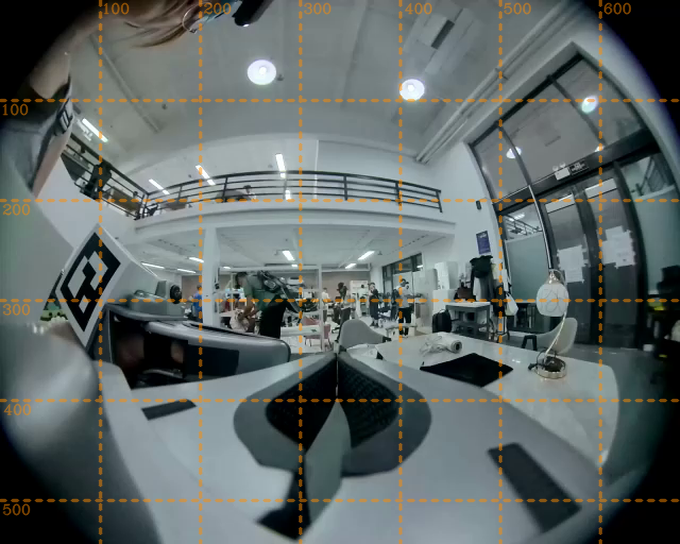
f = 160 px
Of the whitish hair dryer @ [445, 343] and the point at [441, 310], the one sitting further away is the point at [441, 310].
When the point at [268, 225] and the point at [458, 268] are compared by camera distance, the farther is the point at [458, 268].
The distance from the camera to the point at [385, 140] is 3.38m.
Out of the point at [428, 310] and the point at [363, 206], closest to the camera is the point at [363, 206].
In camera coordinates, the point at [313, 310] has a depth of 3.00m.
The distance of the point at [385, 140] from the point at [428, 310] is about 4.61m.
